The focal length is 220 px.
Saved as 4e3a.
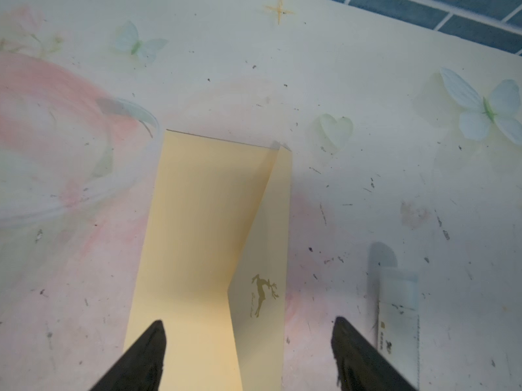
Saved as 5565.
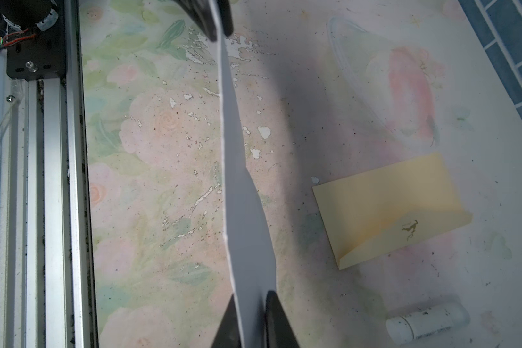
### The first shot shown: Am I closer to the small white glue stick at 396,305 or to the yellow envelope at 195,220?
The yellow envelope.

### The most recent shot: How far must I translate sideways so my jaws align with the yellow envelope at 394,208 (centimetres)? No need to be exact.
Right 21 cm.

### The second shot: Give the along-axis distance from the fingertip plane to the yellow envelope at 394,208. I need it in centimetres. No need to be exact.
20 cm.

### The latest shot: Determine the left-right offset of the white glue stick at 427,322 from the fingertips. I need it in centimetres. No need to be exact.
Right 22 cm.

